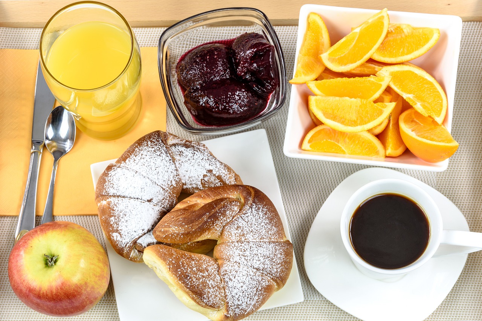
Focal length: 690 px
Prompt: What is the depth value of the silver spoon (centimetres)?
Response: 59.5

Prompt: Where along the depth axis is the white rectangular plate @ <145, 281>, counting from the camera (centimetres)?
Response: 57.2

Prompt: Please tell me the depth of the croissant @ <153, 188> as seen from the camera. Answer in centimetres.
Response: 55.4

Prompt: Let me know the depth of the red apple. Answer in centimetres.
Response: 53.3

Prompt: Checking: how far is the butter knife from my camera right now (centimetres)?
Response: 59.7

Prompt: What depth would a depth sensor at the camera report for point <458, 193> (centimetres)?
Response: 60.7

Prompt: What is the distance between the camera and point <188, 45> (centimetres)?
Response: 60.0

